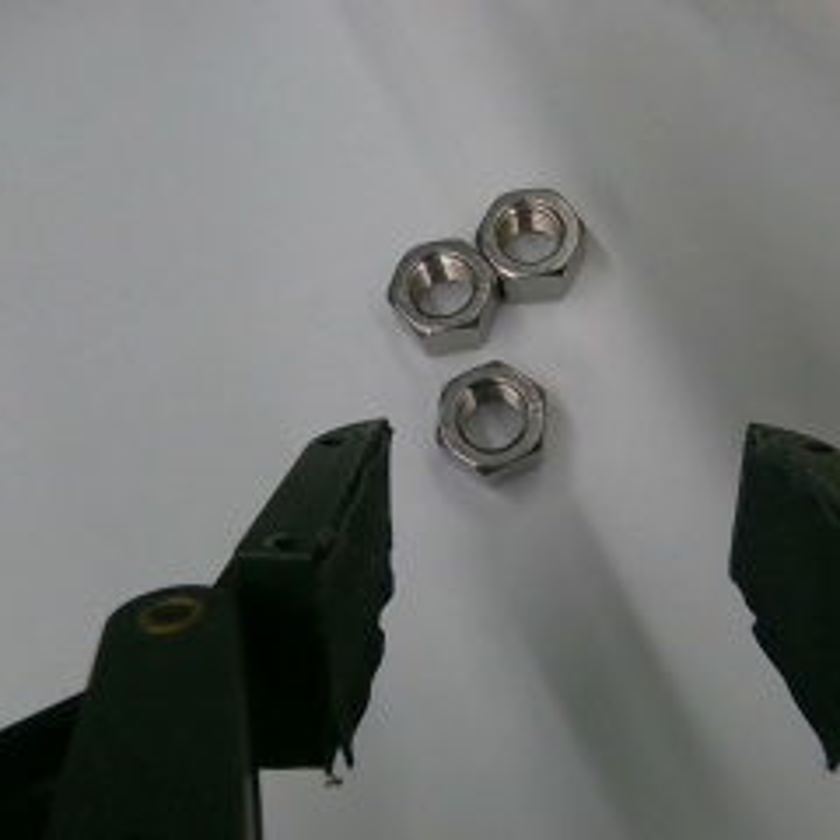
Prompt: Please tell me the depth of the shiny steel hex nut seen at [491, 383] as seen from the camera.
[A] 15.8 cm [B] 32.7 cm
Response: A

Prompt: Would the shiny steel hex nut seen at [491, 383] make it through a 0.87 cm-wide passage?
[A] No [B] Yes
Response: A

